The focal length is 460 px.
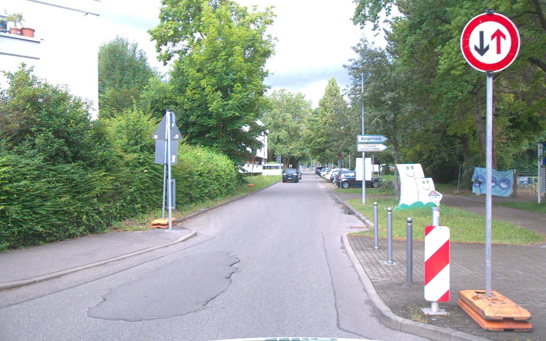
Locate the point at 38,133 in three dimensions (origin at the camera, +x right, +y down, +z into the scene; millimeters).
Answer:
(-4955, -670, 9536)

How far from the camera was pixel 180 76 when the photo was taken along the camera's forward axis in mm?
29007

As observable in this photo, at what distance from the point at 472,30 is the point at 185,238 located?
7825mm

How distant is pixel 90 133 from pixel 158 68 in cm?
2014

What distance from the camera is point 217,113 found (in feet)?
87.2

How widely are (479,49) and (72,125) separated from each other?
326 inches

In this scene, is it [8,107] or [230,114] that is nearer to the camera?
[8,107]

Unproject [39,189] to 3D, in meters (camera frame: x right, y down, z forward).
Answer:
(-4.54, 0.39, 8.76)

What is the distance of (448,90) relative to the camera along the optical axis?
64.3 ft

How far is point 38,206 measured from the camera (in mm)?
8880

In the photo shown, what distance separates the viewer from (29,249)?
882 centimetres

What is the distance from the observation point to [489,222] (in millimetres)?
14307

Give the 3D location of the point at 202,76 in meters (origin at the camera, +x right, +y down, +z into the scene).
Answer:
(-4.49, -5.19, 27.32)

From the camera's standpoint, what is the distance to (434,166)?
41254 millimetres

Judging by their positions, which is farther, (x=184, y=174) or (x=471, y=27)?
(x=184, y=174)

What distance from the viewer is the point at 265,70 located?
34323 mm

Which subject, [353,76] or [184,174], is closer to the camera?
[184,174]

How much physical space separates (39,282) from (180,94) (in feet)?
75.6

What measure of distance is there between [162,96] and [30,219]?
70.7 ft

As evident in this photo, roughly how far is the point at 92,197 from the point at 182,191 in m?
5.39

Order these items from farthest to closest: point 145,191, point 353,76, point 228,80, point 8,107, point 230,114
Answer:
1. point 228,80
2. point 230,114
3. point 353,76
4. point 145,191
5. point 8,107

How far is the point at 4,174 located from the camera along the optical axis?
8244 mm

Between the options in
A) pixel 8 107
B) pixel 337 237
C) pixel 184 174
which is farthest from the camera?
pixel 184 174
